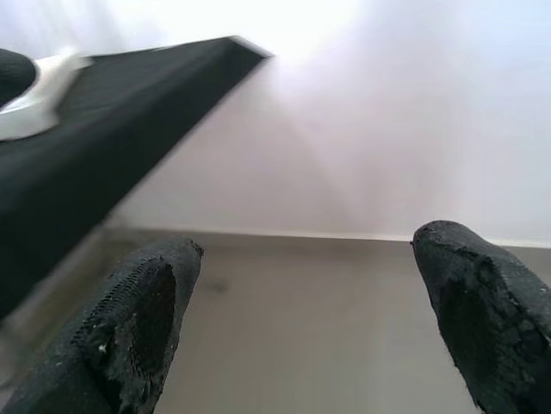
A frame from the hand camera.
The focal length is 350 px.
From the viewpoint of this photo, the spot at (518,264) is 0.07 metres away.
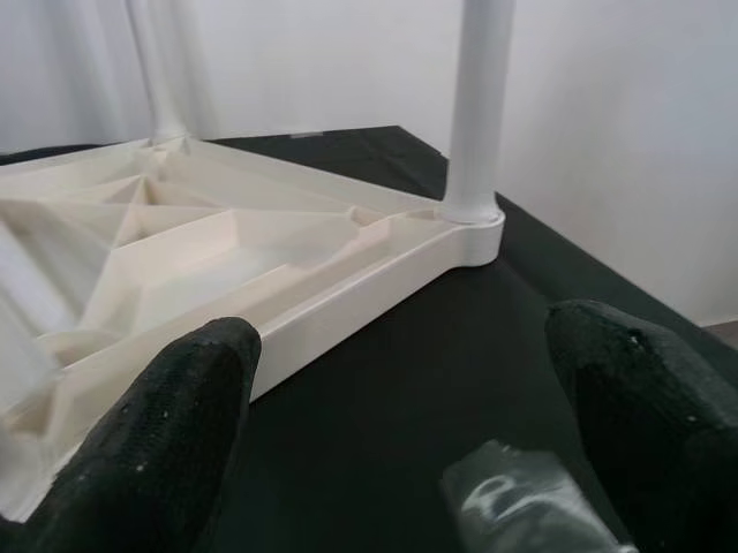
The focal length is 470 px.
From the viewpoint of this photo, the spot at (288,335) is 0.24 metres away.
